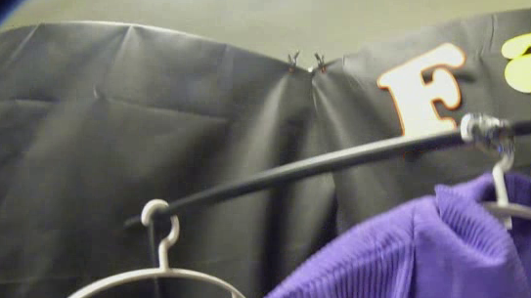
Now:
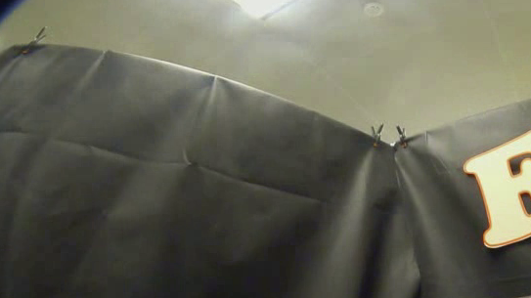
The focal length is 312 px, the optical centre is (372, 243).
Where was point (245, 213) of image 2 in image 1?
[150, 136]
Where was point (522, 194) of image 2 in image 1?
[435, 101]
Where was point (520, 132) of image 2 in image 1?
[434, 46]
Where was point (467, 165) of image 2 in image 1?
[381, 79]
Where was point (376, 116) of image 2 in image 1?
[294, 47]
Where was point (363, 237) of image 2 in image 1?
[273, 155]
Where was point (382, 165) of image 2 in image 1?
[298, 88]
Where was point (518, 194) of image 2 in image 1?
[431, 102]
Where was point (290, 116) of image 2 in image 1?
[202, 49]
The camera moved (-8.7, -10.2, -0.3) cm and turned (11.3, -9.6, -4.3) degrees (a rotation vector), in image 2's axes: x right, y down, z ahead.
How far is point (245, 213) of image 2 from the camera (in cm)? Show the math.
Match in image 1: (150, 136)
Lens distortion: too large to triangulate
Depth ≈ 59.8 cm
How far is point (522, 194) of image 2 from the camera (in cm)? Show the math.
Match in image 1: (435, 101)
Lens distortion: too large to triangulate
Depth ≈ 76.1 cm
